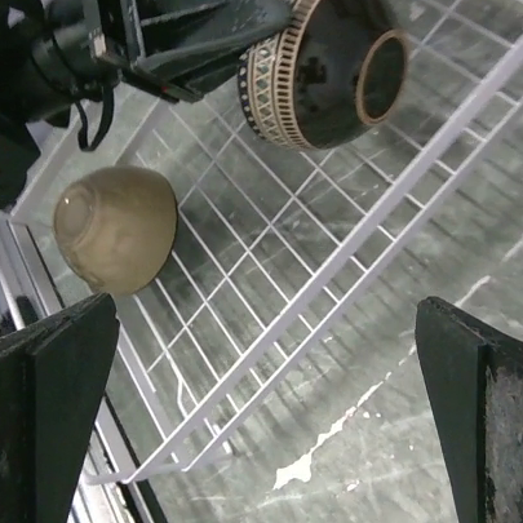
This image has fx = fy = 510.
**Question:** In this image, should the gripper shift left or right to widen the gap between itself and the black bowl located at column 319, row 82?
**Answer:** left

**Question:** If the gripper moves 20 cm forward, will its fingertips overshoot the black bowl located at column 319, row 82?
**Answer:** yes

